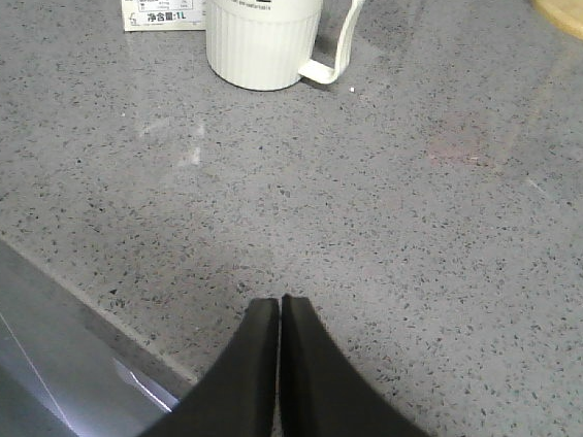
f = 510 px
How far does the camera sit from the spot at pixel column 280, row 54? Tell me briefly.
Approximately 335 mm.
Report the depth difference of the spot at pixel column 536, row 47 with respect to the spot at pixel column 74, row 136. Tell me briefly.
About 139 mm.
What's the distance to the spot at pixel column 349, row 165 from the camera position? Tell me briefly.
Looks like 323 mm.
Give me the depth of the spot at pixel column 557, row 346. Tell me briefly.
Maybe 261 mm.
